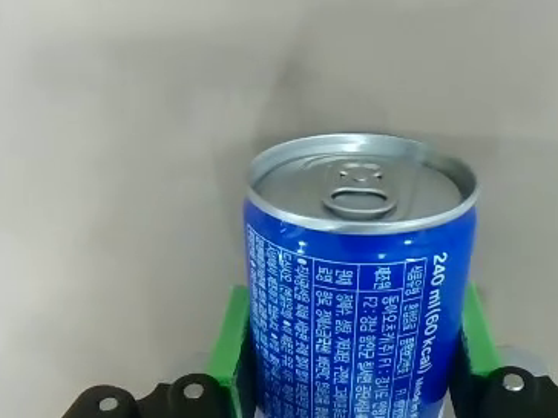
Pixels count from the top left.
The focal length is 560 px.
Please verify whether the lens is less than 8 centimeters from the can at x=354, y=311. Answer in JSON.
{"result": false}
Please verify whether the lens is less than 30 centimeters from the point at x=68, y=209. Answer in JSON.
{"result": true}
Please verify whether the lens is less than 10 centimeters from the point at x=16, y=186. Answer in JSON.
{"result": false}
